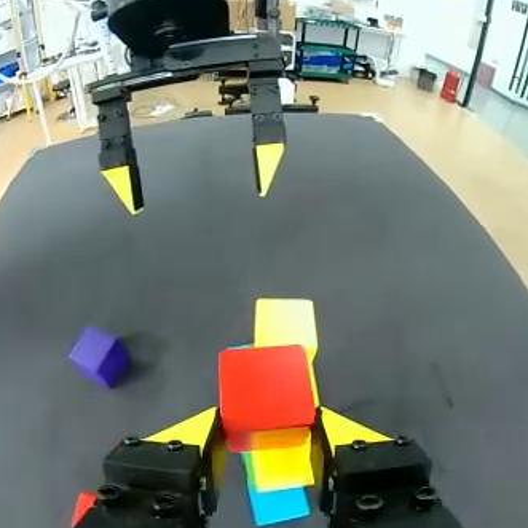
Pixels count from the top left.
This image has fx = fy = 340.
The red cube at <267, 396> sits 10.0 centimeters from the camera.
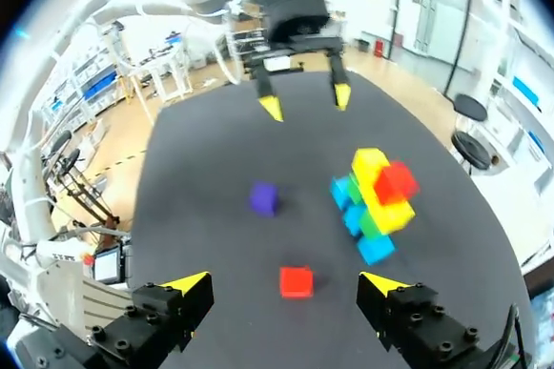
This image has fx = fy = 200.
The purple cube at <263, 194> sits 25.8 centimeters from the camera.
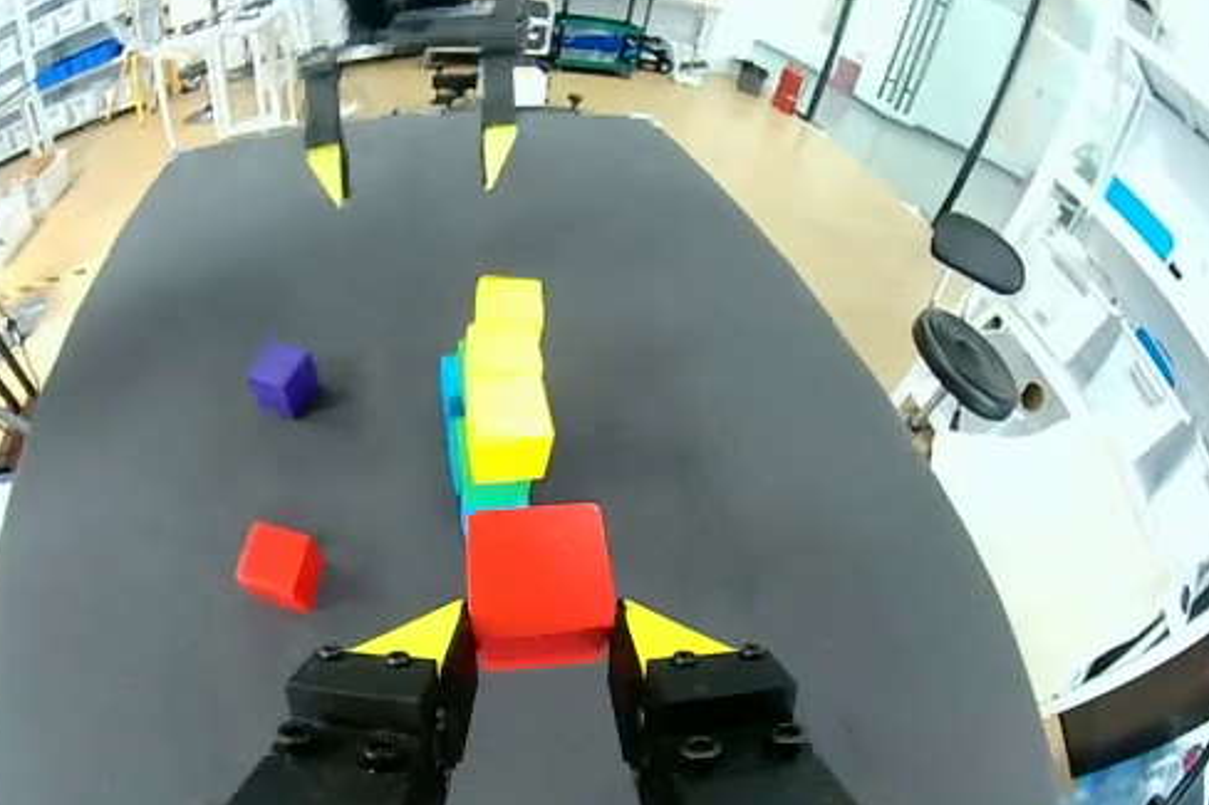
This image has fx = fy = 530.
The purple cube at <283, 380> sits 26.5 centimeters from the camera.
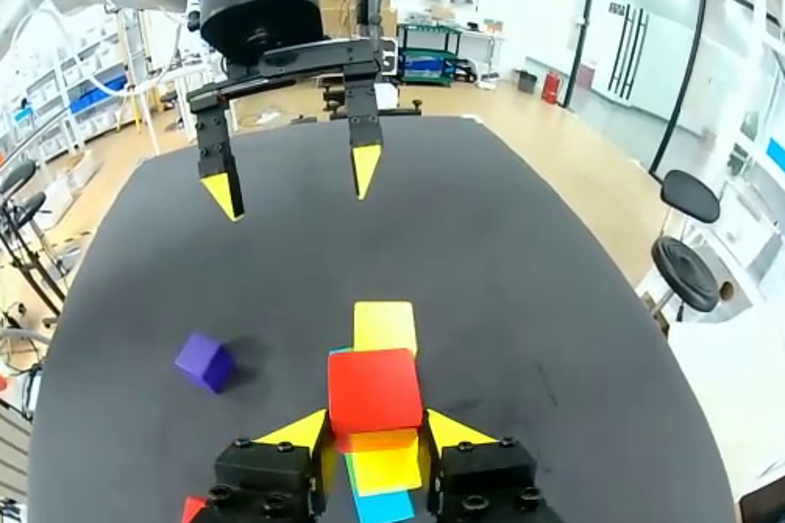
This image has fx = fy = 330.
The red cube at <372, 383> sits 10.2 centimeters from the camera.
